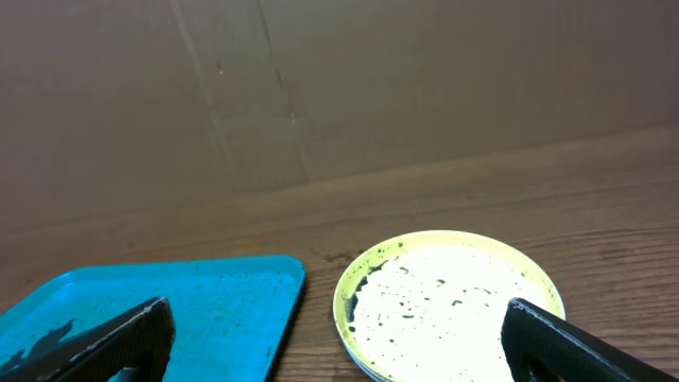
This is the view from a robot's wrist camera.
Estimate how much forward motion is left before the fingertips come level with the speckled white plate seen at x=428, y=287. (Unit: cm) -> Approximately 18.8 centimeters.
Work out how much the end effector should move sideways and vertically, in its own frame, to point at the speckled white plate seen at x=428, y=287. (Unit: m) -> To center the speckled white plate seen at x=428, y=287 on the tool axis, the gripper moves 0.086 meters to the right and 0.149 meters down.
